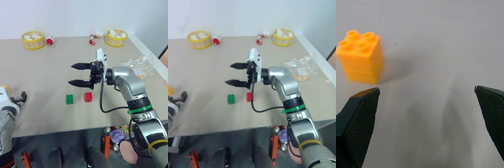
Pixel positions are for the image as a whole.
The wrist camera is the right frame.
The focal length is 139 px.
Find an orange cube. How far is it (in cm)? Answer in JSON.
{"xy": [359, 55], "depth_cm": 11.8}
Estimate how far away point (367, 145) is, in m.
0.072
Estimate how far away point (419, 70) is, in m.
0.161
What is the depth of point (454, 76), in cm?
15.8
